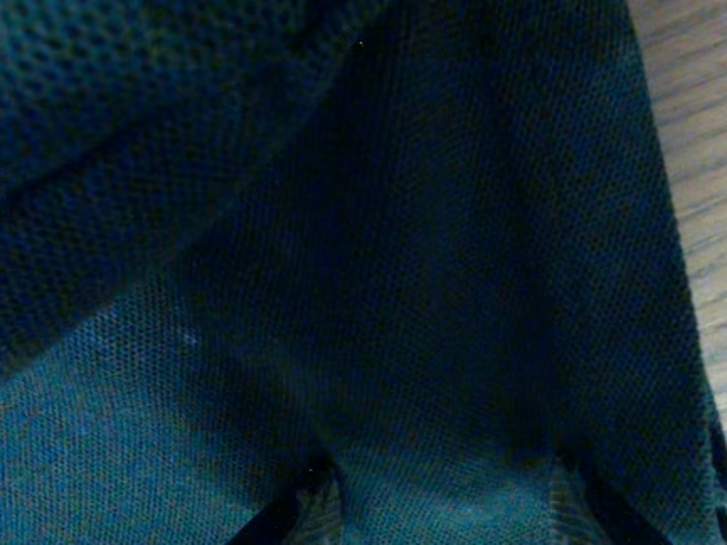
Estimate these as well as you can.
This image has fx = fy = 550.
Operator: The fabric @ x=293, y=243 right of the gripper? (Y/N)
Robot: N
